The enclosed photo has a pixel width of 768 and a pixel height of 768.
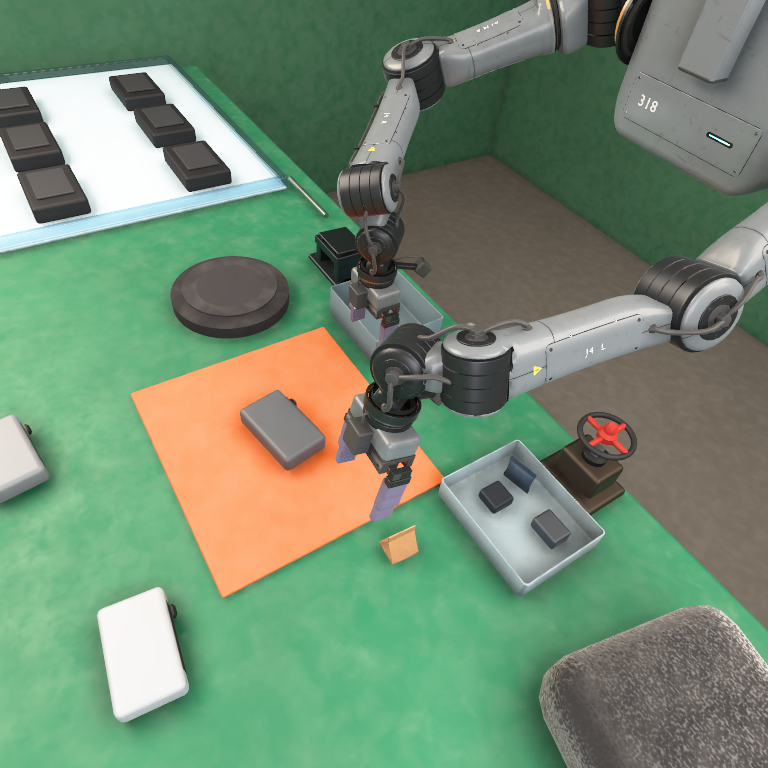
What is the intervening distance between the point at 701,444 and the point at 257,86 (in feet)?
7.870

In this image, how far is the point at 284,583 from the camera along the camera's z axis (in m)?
0.880

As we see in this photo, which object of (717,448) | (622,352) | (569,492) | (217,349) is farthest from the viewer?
(717,448)

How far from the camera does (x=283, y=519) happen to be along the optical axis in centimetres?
94.6

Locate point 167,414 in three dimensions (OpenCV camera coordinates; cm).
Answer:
(-40.5, 5.7, 107.1)

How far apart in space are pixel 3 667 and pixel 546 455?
2.998 ft

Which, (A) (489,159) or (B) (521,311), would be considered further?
(A) (489,159)

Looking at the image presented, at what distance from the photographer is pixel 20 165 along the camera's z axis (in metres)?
1.563

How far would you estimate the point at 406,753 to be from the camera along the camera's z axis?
0.743 m

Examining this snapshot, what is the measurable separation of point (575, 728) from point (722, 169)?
0.788 m

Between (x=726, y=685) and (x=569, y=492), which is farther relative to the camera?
(x=569, y=492)

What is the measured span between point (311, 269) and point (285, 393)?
0.416 m

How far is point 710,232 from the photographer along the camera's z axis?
2637mm

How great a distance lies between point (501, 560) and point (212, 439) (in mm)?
545

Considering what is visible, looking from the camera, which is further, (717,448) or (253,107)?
(253,107)

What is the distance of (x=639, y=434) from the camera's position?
2.178 metres

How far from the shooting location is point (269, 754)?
730 millimetres

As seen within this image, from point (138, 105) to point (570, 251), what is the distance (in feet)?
6.906

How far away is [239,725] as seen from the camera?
74.8 centimetres

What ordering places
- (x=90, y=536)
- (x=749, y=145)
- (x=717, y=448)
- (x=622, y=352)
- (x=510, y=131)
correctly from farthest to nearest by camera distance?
(x=510, y=131), (x=717, y=448), (x=90, y=536), (x=749, y=145), (x=622, y=352)

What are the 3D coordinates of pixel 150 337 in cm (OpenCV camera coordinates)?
(-49.3, -9.8, 121.1)

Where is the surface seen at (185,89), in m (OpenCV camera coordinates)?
(-0.707, -1.048, 2.041)

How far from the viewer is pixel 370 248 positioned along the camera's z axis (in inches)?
35.40
